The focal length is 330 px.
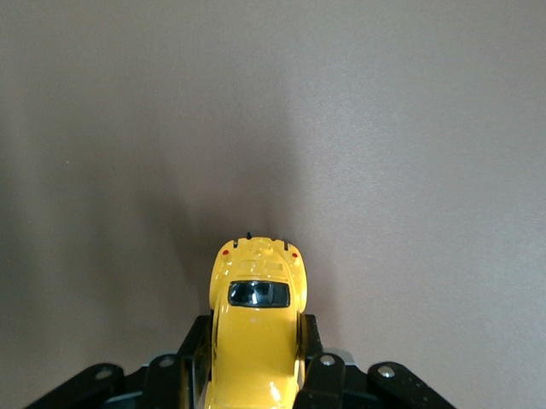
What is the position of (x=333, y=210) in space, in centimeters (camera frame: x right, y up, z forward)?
(2.9, -0.1, 17.0)

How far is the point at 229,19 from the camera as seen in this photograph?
0.519 feet

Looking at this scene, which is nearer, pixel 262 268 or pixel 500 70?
pixel 262 268

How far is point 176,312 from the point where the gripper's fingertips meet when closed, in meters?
0.045

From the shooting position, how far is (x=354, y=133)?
165mm

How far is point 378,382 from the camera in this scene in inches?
4.02

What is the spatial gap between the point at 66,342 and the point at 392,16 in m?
0.239

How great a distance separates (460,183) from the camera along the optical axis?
16.8cm

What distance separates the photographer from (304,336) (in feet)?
0.449

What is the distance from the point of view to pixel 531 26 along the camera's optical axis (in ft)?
0.519

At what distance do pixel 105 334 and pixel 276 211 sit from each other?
11.6 centimetres

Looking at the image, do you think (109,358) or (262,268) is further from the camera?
(109,358)

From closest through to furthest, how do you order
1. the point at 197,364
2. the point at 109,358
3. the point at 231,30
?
the point at 197,364 < the point at 231,30 < the point at 109,358

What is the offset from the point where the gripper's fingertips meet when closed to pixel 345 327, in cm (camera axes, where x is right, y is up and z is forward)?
(4.8, -0.2, 1.4)

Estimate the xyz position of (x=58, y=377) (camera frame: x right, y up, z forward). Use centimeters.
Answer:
(-12.1, -9.5, 18.2)

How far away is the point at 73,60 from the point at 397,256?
0.190 metres

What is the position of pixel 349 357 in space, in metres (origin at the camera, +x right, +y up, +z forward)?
(0.035, -0.072, 0.158)

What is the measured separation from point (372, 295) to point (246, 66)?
134 mm

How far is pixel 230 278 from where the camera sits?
137 mm

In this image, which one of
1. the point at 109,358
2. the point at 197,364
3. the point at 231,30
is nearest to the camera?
the point at 197,364

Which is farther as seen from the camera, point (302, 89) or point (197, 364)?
point (302, 89)

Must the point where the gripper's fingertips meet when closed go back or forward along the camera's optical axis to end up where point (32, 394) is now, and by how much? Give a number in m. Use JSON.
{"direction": "forward", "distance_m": 0.020}

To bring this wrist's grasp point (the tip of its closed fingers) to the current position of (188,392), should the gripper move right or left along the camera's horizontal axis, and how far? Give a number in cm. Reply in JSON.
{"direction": "left", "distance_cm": 2.1}

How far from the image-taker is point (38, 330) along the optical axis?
179mm

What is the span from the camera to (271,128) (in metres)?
0.164

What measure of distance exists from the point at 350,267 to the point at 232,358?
0.254 ft

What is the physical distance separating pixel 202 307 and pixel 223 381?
0.180 feet
